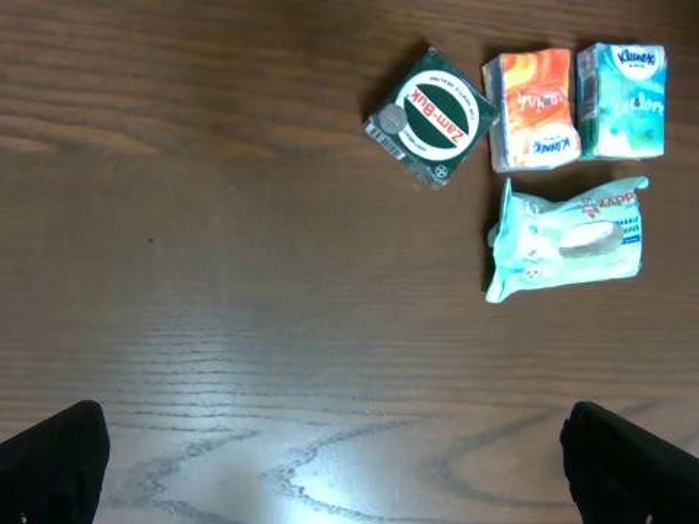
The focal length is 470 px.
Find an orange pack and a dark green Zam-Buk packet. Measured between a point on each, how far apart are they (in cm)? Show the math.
Orange pack: pixel (526, 77), depth: about 29.9 cm
Dark green Zam-Buk packet: pixel (433, 118), depth: about 29.7 cm
Offset across the image: about 6.6 cm
Depth offset = 29.9 - 29.7 = 0.2 cm
Straight-line distance = sqrt(offset across the image^2 + depth offset^2) = sqrt(6.6^2 + 0.2^2) = 6.6 cm
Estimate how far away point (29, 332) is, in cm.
29.1
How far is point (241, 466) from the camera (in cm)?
31.6
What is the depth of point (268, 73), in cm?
30.3
